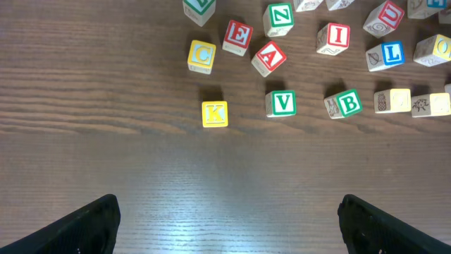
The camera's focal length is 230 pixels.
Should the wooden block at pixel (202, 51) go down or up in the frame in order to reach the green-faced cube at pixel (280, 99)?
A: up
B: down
B: down
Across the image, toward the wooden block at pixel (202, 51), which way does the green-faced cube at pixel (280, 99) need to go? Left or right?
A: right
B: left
B: left
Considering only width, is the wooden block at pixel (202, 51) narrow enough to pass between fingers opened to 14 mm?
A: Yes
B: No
B: No
